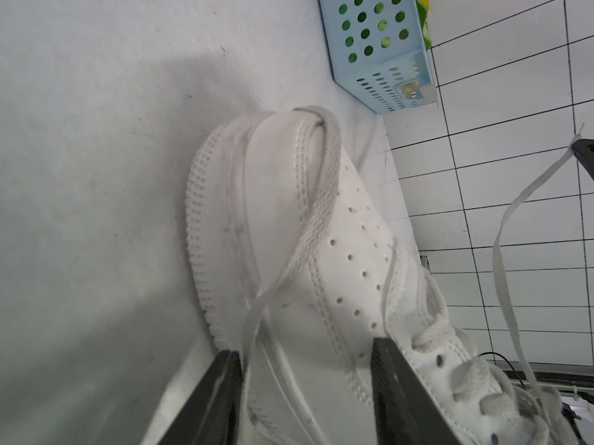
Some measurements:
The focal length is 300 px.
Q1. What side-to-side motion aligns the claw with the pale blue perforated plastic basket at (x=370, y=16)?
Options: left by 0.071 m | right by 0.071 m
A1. right by 0.071 m

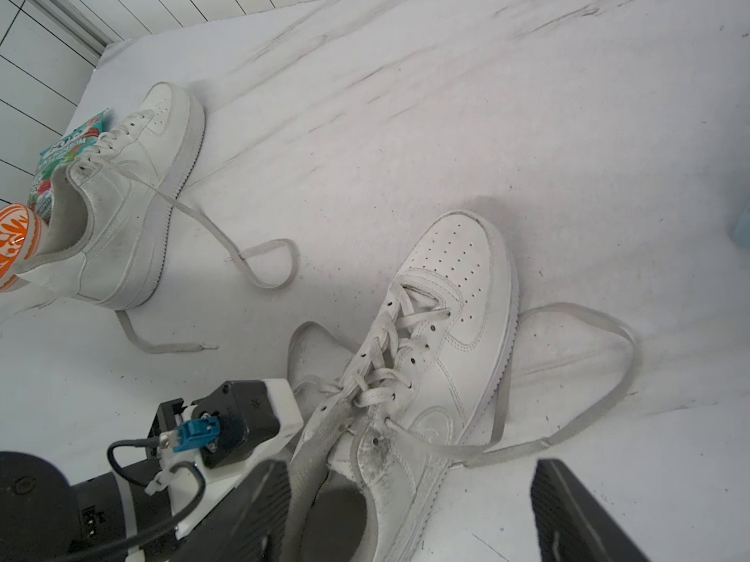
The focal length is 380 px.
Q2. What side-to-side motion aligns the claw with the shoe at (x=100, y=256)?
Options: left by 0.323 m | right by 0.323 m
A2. left by 0.323 m

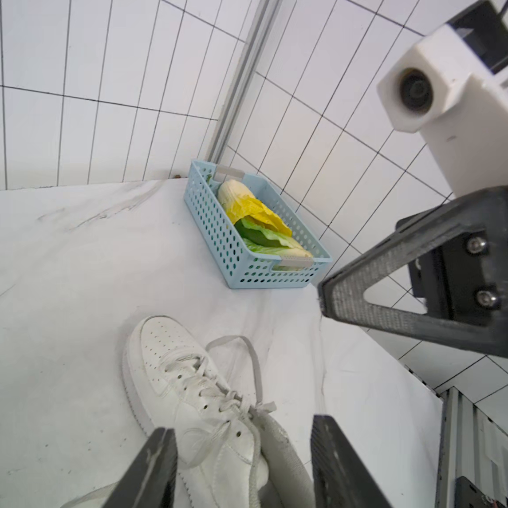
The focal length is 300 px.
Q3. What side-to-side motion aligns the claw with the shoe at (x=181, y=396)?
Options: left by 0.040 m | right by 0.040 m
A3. left by 0.040 m

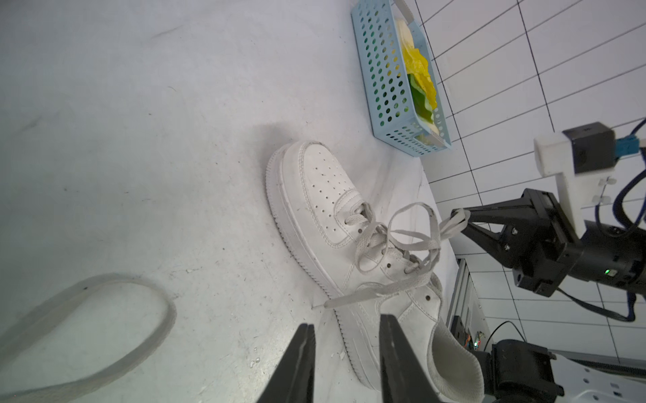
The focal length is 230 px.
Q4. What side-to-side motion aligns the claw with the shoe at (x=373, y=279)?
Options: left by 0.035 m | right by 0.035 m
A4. right by 0.035 m

